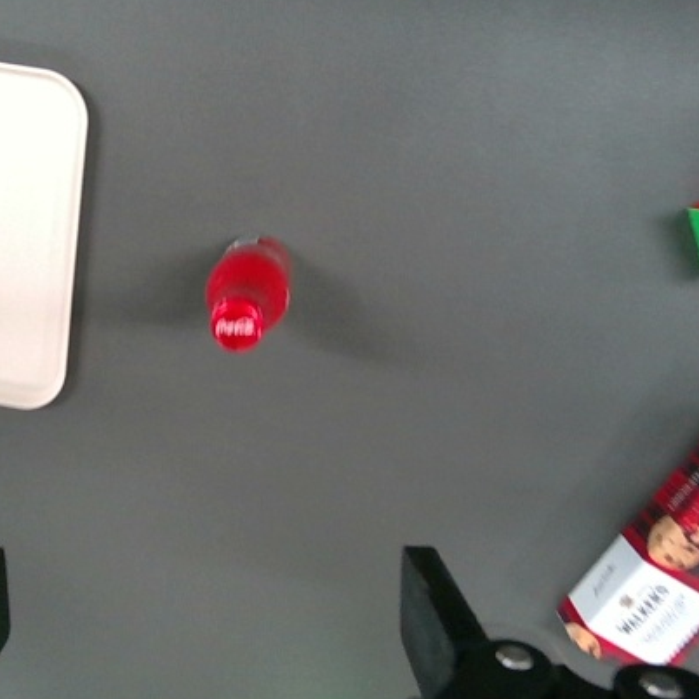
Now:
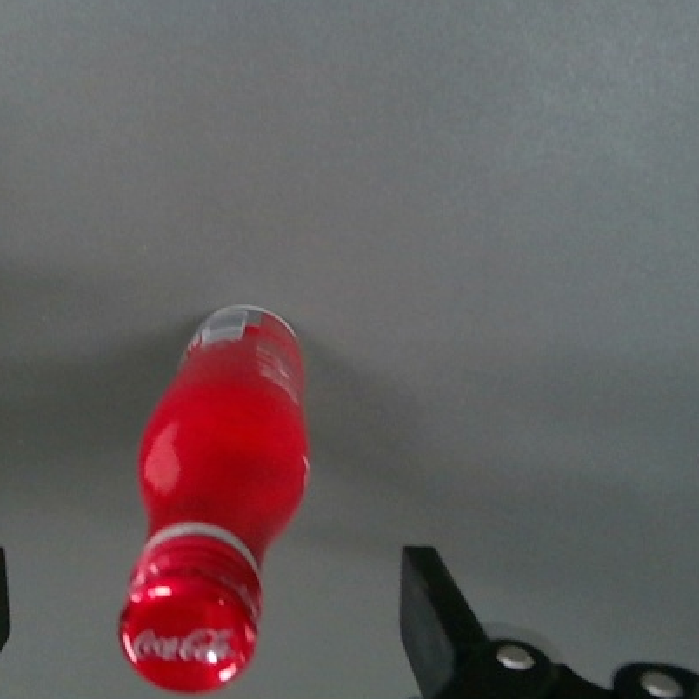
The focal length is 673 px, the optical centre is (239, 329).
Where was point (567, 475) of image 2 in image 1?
[450, 341]
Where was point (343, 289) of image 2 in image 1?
[316, 224]
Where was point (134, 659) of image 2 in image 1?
[216, 335]
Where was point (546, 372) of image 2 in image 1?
[436, 277]
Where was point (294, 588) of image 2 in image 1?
[285, 412]
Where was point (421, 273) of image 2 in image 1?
[361, 216]
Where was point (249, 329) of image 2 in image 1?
[260, 241]
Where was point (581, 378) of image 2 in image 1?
[456, 280]
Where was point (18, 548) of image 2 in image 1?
[115, 385]
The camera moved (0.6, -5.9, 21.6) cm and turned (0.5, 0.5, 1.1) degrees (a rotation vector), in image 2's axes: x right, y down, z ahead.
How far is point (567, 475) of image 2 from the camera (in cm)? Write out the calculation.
Same point in image 1: (450, 341)
Lens distortion: small
Without the rotation = (450, 341) rotated by (-0.5, -0.5, -1.1) degrees = (444, 343)
Shift in y = 343 - 475 = -132 px
Pixels from centre = 343 - 329 = 14 px
Depth = (focal length * move down - pixels from centre * move ahead) / shift = (673 * (-5.9) - 14 * 21.6) / (-132) = (-3970.7 - 302.4) / (-132) = -4273.1 / (-132) = 32.4 cm
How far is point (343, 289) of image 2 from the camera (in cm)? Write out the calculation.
Same point in image 1: (316, 224)
Lens distortion: small
Without the rotation = (316, 224) rotated by (-0.5, -0.5, -1.1) degrees = (308, 229)
Shift in y = 229 - 289 = -60 px
Pixels from centre = 229 - 329 = -100 px
Depth = (focal length * move down - pixels from centre * move ahead) / shift = (673 * (-5.9) - (-100) * 21.6) / (-60) = (-3970.7 - (-2160)) / (-60) = -1810.7 / (-60) = 30.2 cm
